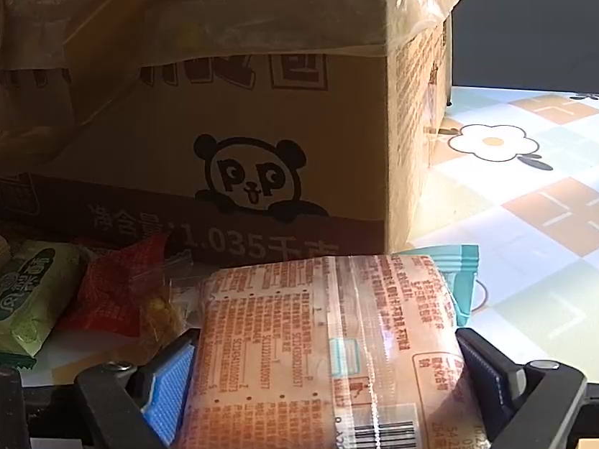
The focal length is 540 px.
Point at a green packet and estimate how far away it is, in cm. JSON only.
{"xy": [19, 303], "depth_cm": 19.6}
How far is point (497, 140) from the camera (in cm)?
32.6
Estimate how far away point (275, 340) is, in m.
0.12
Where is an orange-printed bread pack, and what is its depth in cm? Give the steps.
Pixel: (325, 368)
Opposite edges: (192, 372), (466, 377)
Apparent size = √((466 − 192)² + (377 − 372)²) = 274 px
Real size ≈ 6.0 cm
Distance = focal length × real size ÷ apparent size = 540 × 6.0 ÷ 274 = 11.8 cm
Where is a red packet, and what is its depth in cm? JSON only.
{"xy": [116, 292], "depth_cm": 20.8}
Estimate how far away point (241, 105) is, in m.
0.19
